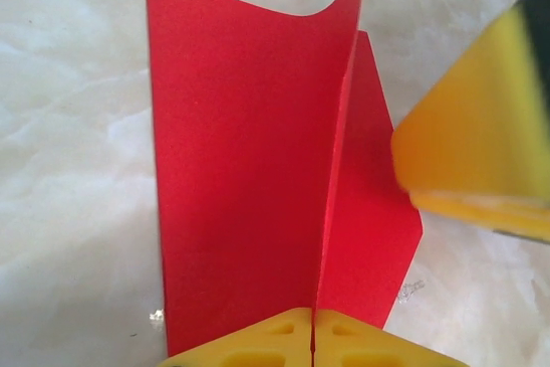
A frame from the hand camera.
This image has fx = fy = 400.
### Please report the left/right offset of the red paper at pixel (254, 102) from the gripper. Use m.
0.021 m to the left

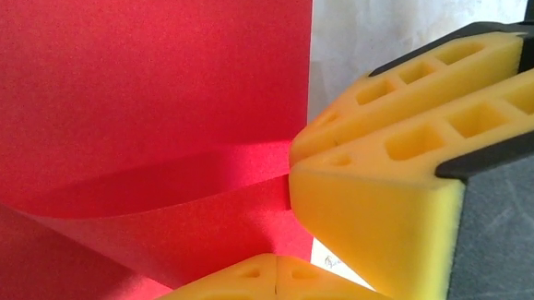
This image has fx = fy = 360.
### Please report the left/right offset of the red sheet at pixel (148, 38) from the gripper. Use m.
0.031 m to the left

